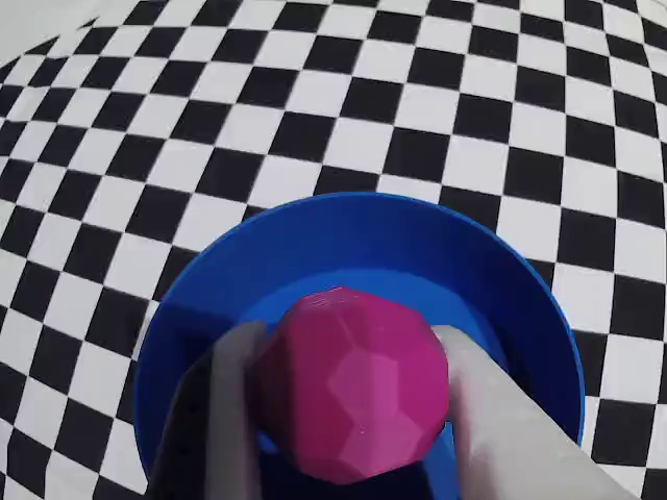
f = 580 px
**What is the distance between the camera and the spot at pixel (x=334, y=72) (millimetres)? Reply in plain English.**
Estimated at 208 millimeters.

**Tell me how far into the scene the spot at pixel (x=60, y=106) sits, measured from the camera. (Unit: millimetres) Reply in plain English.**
Approximately 210 millimeters.

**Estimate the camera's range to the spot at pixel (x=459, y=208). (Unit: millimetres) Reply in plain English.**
181 millimeters or so.

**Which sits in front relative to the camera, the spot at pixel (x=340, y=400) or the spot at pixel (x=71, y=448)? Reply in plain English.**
Pretty sure it's the spot at pixel (x=340, y=400).

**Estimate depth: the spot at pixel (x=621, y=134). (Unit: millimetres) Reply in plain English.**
The spot at pixel (x=621, y=134) sits about 192 millimeters away.

